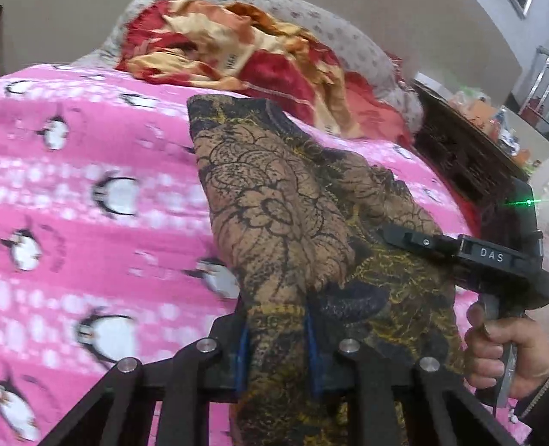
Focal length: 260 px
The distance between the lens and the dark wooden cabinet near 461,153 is 0.992 meters.
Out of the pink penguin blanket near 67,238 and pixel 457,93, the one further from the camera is pixel 457,93.
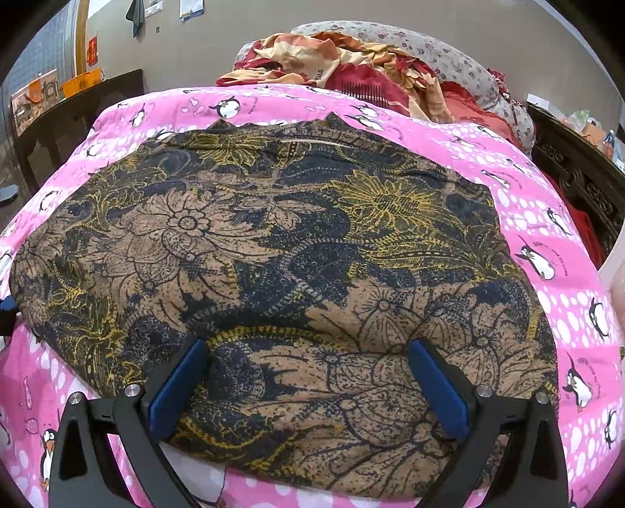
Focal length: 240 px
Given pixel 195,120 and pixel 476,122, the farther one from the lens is pixel 476,122.
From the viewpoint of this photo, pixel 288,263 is 0.139 meters away.
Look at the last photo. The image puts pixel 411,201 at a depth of 0.183 meters.
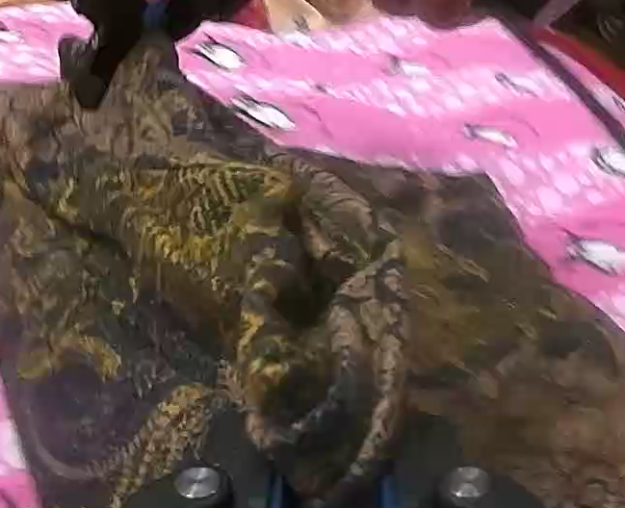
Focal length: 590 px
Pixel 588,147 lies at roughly 0.448 meters from the camera.
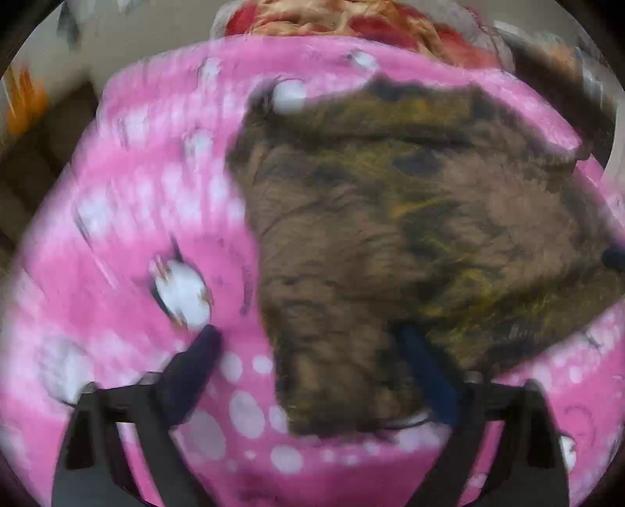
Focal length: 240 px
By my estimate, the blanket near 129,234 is 0.134 meters from the camera.
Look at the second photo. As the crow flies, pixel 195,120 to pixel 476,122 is 0.831 meters.
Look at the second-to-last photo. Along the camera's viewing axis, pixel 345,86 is 0.496 meters out.
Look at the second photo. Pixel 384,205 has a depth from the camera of 0.178 meters.
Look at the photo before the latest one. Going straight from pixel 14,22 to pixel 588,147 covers 0.498 meters.
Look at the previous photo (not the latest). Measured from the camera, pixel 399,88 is 0.511 meters away.
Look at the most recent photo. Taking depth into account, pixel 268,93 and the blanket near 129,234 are 0.170 meters apart.
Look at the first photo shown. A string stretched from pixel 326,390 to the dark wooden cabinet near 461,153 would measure 1.338 meters.
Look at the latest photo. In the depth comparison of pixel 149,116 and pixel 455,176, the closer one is pixel 455,176.
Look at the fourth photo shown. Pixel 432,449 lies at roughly 0.070 meters from the camera.
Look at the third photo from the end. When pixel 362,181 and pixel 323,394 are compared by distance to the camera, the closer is pixel 323,394.
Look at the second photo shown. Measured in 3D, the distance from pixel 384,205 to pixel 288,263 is 0.093 meters.
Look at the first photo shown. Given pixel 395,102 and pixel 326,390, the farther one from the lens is pixel 395,102.
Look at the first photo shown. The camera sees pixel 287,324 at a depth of 0.090 meters.
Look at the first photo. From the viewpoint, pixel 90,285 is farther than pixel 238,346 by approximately 0.094 meters.
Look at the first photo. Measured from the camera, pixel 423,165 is 0.601 meters away.
